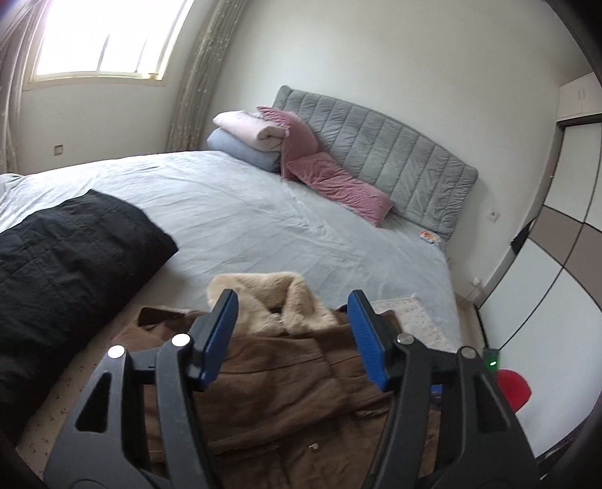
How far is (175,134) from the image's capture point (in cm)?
201.8

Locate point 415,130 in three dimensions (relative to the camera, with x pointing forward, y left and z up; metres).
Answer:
(1.430, -0.919, 0.815)

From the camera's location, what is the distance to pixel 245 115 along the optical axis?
4.778 feet

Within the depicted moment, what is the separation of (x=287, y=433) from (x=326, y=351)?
197 millimetres

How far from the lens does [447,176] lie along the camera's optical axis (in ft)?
4.560

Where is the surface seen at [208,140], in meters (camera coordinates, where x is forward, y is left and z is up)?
(1.622, 0.670, 0.769)

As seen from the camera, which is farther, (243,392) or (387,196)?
(387,196)

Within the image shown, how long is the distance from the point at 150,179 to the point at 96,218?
1.855ft

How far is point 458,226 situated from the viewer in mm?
1510

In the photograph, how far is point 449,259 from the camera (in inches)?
63.19

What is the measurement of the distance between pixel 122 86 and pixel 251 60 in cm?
131.0

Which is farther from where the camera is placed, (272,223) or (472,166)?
(472,166)

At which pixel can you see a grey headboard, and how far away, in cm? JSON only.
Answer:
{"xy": [395, 158], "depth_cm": 150.7}

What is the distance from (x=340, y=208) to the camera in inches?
51.20

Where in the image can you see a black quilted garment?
(63, 248)

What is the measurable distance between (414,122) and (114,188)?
190.2cm

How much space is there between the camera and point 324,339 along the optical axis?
1.410 feet

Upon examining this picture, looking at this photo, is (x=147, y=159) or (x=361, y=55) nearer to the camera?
(x=147, y=159)

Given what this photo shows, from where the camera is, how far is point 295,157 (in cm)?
143.7
